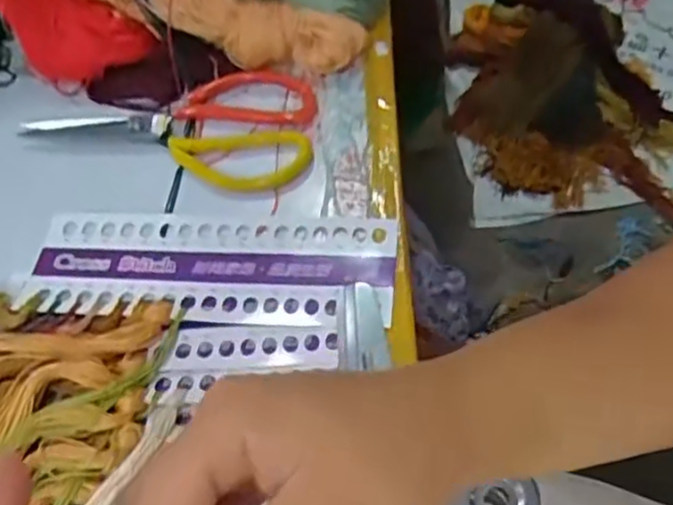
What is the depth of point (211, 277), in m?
0.447
